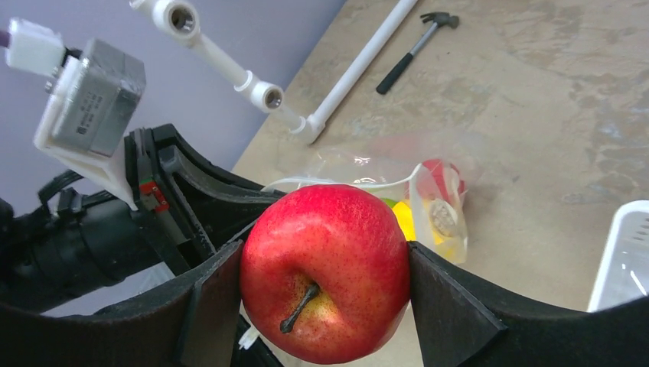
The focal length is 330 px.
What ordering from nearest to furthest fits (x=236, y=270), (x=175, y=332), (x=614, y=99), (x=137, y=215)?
(x=175, y=332) < (x=236, y=270) < (x=137, y=215) < (x=614, y=99)

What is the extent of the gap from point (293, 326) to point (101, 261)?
0.454ft

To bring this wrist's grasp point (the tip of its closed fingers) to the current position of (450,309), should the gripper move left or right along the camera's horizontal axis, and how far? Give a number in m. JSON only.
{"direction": "right", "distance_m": 0.033}

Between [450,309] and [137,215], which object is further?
[137,215]

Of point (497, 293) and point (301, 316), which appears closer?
point (497, 293)

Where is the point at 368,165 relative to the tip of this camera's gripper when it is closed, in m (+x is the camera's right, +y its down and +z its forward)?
(0.060, -0.061, 0.364)

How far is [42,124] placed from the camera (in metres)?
0.137

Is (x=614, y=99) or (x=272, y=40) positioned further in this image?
(x=272, y=40)

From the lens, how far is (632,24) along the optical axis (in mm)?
395

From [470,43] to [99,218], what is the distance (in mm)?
522

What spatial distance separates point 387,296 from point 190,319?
0.068m

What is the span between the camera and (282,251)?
4.69 inches

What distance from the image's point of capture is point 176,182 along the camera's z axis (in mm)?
187

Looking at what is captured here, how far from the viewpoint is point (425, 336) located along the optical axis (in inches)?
4.18

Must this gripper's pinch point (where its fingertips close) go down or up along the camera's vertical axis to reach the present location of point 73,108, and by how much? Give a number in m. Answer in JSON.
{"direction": "up", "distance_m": 0.060}

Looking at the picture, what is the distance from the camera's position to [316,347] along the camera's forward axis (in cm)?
12.1

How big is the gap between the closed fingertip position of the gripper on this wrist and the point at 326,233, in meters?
0.032

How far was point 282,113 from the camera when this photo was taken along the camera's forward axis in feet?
1.639

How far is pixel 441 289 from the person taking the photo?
0.092 m

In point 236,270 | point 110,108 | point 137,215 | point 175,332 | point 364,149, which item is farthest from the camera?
point 364,149

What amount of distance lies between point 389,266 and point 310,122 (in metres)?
0.468

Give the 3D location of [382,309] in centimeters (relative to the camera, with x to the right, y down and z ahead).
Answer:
(1.8, 4.3, 11.8)

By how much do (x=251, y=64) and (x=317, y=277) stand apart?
60.6cm

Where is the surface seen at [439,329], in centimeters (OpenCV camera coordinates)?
(3.1, 4.0, 9.3)

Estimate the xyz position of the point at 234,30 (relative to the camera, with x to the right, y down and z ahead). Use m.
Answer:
(-0.173, -0.284, 0.594)

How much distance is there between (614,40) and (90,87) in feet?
1.749

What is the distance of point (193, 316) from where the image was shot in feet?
0.259
